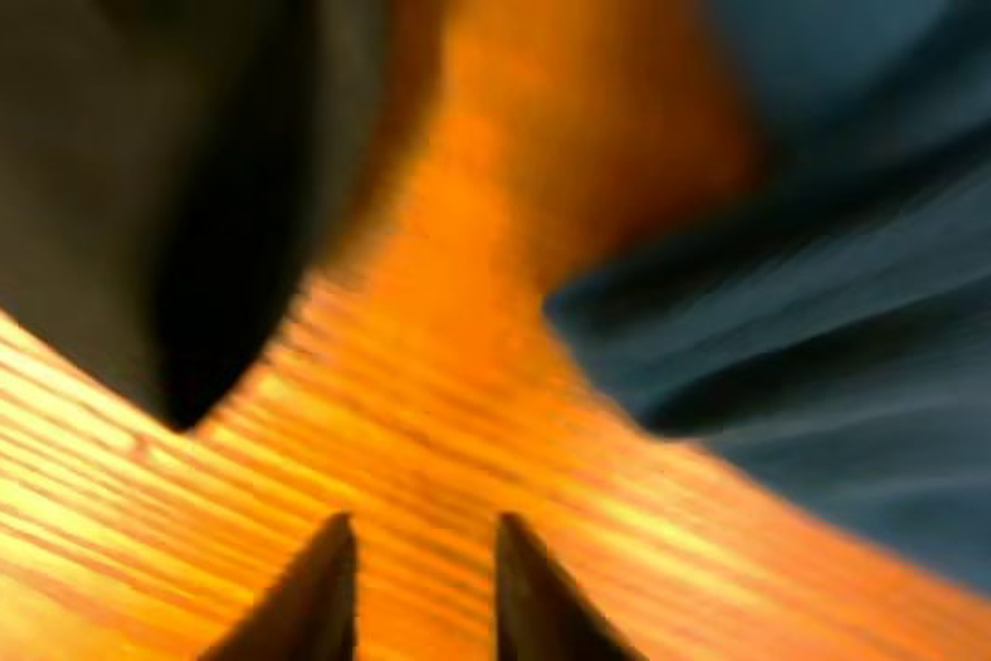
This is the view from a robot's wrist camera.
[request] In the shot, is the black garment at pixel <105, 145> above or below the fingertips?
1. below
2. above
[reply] 2
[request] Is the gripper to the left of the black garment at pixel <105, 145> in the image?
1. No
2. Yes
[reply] 1
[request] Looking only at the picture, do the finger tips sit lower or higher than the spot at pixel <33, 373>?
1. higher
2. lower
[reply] 2
